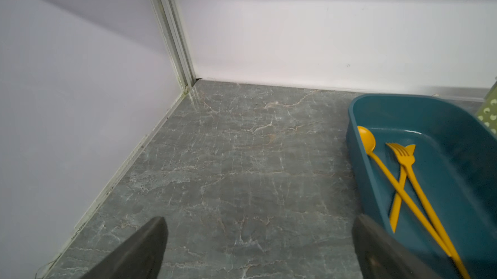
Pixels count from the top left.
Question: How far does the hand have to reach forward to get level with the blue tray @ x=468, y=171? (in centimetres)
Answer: roughly 13.2 centimetres

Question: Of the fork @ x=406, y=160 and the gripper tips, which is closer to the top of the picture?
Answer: the fork @ x=406, y=160

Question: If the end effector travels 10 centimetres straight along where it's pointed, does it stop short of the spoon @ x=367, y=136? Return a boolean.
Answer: true

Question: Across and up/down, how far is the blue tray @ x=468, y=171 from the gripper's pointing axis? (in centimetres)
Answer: 28.5 centimetres to the right and 8.2 centimetres down

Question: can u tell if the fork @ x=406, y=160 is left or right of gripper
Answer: right

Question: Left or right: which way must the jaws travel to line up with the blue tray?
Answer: right

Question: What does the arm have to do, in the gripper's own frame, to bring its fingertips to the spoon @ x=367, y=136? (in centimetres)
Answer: 18.2 centimetres to the right, 7.0 centimetres down and 19.7 centimetres forward

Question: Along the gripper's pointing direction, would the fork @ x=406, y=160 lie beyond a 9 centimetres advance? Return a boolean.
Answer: true

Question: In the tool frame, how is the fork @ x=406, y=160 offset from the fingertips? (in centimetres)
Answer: 21.9 centimetres to the right, 8.2 centimetres down and 15.6 centimetres forward

